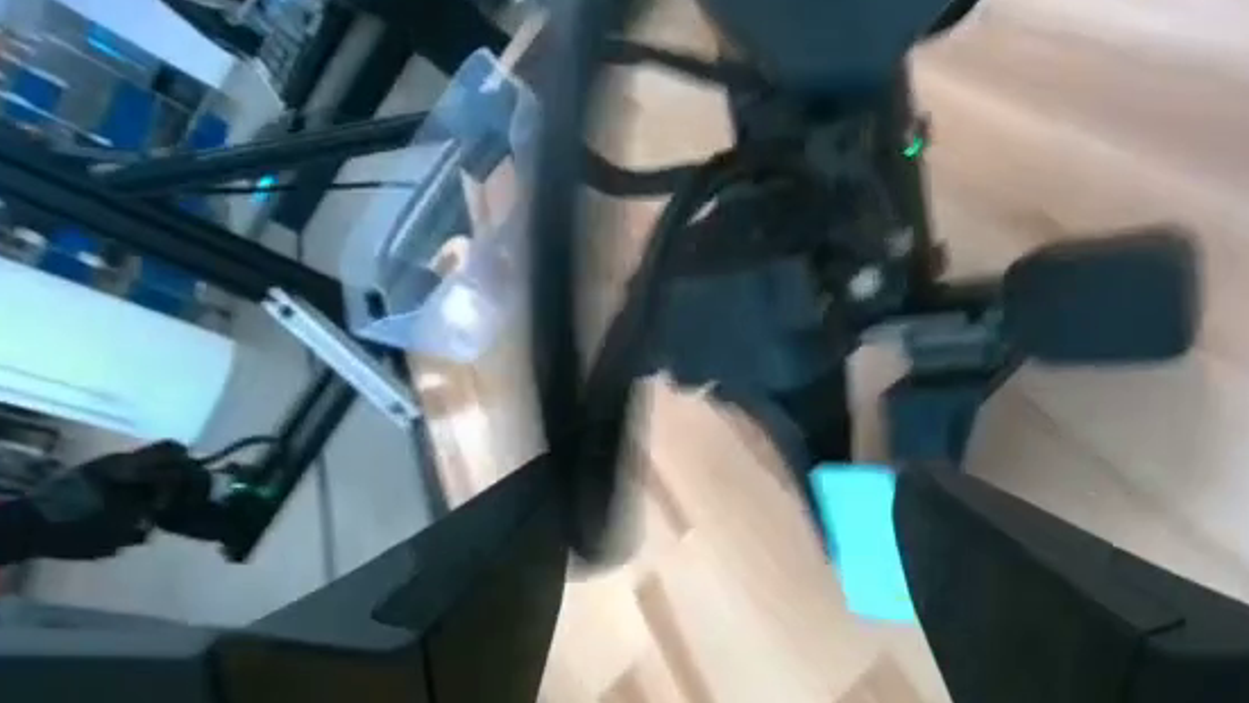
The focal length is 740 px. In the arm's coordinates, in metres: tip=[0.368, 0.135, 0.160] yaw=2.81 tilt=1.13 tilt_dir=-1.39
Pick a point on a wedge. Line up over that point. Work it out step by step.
Wedge: pixel (862, 543)
Where the gripper would land: (1129, 640)
Offset right in the picture ≈ -0.068 m
Offset up in the picture ≈ 0.039 m
Picture right, in the arm's axes = (cos(yaw), sin(yaw)) = (cos(2.81), sin(2.81)) = (-0.946, 0.326)
Picture up, in the arm's axes = (-sin(yaw), cos(yaw)) = (-0.326, -0.946)
Move = offset right · picture right + offset up · picture up = -0.068 · (-0.946, 0.326) + 0.039 · (-0.326, -0.946) = (0.052, -0.059) m
Target = tip + move = (0.368, 0.135) + (0.052, -0.059) = (0.420, 0.076) m
Distance to move = √(0.052² + (-0.059)²) = 0.079 m
Lined up already (within 0.02 m)? 0.079 ≥ 0.02, so no
